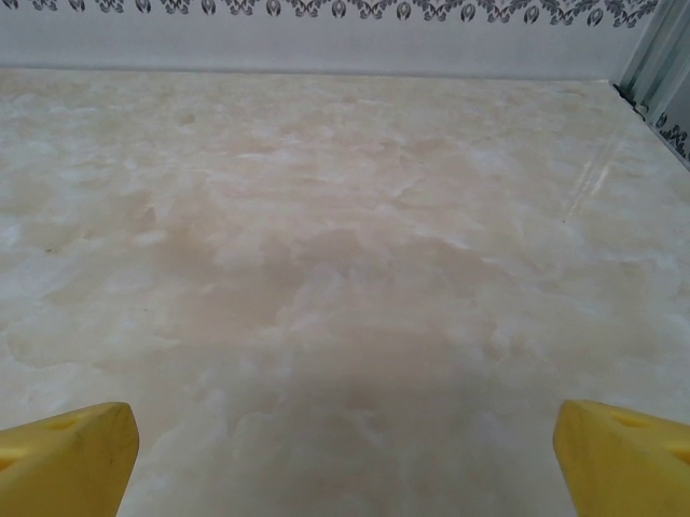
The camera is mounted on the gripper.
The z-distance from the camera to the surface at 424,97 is 36.5 cm.
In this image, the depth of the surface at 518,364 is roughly 19.4 cm.
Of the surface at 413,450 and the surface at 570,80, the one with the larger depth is the surface at 570,80.
